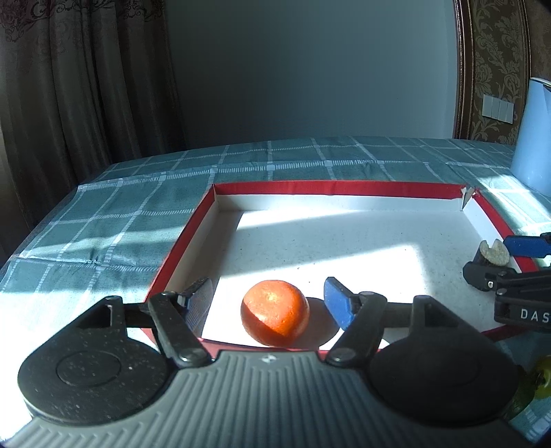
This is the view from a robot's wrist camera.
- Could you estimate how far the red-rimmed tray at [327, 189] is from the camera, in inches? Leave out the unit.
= 10.8
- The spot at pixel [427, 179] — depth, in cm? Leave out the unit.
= 34.1
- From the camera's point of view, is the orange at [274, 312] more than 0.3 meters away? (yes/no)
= No.
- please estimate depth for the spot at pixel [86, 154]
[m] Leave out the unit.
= 0.627
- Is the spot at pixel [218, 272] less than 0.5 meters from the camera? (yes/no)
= Yes.
